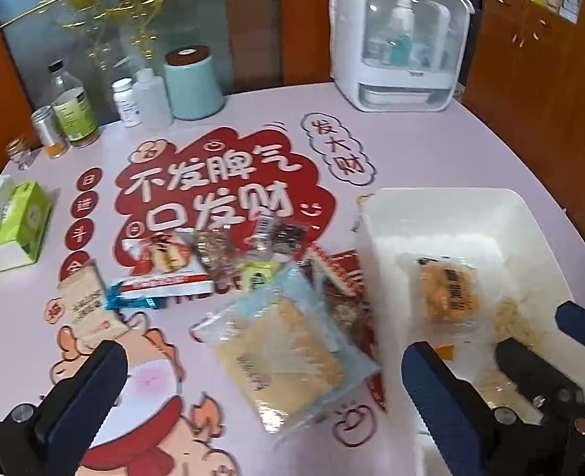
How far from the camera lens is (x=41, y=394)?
0.898ft

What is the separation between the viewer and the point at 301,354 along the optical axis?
0.980 feet

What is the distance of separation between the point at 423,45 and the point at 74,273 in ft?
2.42

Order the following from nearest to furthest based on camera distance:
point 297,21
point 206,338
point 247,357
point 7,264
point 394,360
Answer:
point 394,360
point 247,357
point 206,338
point 7,264
point 297,21

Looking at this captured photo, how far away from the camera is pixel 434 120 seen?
64.1cm

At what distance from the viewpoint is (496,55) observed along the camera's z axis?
1585 mm

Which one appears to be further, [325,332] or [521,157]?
[521,157]

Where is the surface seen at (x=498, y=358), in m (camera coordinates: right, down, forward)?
(0.101, 0.056, 0.128)

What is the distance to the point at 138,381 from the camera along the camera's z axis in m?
0.30

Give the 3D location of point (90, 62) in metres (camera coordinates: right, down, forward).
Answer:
(-0.427, -0.393, 0.542)

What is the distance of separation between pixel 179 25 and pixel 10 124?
1.513ft

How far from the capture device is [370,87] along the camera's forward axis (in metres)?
0.59

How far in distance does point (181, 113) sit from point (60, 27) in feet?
1.15

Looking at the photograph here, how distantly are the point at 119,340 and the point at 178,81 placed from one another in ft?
1.54

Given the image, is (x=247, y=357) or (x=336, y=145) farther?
(x=336, y=145)

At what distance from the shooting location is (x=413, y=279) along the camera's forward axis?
36.7 cm

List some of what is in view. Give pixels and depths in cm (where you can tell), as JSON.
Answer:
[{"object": "orange pastry pack", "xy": [447, 298], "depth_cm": 32.6}, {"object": "large clear biscuit pack", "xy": [282, 359]}, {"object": "white cabinet box", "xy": [399, 42], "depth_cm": 54.4}, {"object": "white bin", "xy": [423, 210], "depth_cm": 39.2}, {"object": "teal canister", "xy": [194, 85], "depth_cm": 55.5}, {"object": "green tissue box", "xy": [15, 223], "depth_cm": 35.5}]

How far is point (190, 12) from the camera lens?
547 mm
